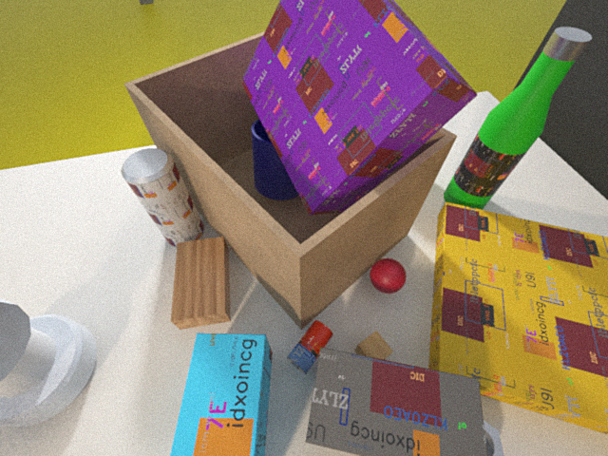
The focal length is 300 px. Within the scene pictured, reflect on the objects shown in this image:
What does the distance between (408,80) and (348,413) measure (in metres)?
0.255

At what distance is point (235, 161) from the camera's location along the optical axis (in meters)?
0.509

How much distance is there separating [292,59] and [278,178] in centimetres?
14.6

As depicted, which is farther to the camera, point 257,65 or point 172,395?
point 257,65

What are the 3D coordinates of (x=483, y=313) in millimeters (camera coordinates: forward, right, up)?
(330, 195, -93)

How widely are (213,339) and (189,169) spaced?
17.8cm

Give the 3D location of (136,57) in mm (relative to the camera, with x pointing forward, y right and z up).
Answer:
(2021, -1121, 1140)

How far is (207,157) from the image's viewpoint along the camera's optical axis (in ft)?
0.888

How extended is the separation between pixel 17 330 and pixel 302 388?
0.254 m

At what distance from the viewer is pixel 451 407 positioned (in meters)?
0.239

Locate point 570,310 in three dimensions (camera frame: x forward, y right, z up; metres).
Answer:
(0.332, 0.292, -0.090)

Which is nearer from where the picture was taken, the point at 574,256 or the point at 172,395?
the point at 172,395

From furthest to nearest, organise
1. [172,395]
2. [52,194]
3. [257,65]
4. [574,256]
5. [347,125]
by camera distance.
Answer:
[52,194] → [574,256] → [257,65] → [172,395] → [347,125]

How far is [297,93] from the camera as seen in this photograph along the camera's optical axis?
300mm

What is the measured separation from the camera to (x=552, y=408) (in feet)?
0.917

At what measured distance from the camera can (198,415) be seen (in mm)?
240

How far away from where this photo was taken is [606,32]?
48.6 centimetres

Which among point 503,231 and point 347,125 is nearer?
point 347,125

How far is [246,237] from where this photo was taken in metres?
0.302

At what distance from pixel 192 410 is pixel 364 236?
8.12 inches

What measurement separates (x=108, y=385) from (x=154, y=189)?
21.1cm

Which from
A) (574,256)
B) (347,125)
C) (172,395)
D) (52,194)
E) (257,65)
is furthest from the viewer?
(52,194)

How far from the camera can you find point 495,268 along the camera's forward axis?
0.361m
